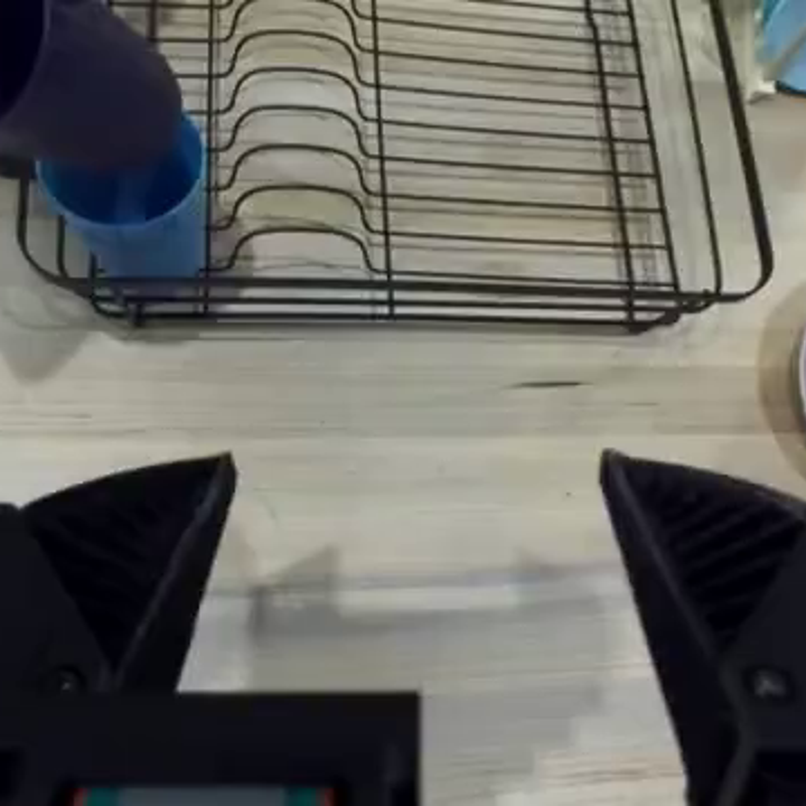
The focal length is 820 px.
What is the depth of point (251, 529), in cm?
46.1
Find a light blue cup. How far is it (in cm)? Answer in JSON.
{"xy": [119, 202], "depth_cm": 42.1}
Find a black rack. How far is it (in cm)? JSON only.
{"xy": [464, 166], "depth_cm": 55.3}
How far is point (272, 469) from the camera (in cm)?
47.2
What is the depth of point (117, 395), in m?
0.470
